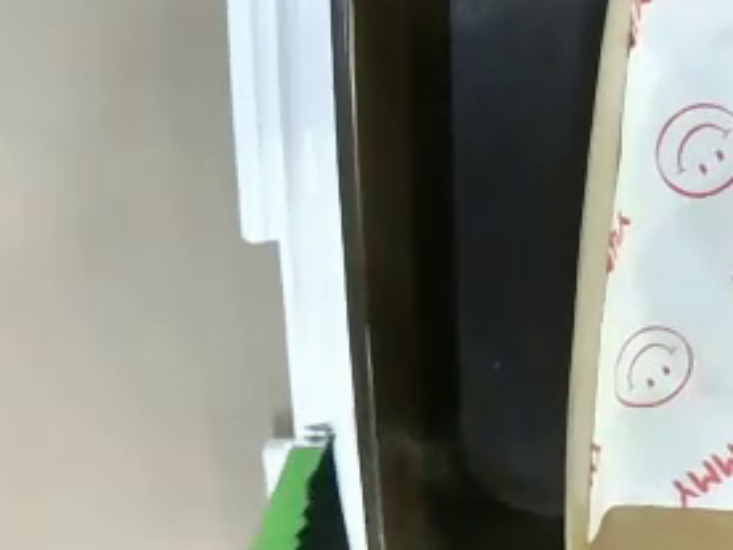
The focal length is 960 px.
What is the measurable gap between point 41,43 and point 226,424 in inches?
7.85

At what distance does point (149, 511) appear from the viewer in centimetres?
49.1

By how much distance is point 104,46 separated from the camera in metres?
0.402

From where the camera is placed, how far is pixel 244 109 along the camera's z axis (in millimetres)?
383

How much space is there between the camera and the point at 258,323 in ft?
1.459

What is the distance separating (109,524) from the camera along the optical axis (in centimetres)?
49.7

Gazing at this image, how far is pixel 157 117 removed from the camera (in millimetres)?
412

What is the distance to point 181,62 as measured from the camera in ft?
1.319

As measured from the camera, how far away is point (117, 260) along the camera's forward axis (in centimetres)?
43.9

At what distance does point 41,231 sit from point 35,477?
0.458ft

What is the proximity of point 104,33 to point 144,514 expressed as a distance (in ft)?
0.810

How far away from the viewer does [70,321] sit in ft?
1.485

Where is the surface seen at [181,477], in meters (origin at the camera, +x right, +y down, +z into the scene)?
(-0.096, 0.103, 0.480)

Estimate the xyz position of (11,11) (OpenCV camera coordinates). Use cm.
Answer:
(-16.1, -11.3, 39.9)

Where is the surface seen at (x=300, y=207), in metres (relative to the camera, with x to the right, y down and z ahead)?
(-0.029, -0.028, 0.410)

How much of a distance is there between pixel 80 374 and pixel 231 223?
11.5 cm

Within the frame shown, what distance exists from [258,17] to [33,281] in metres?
0.176
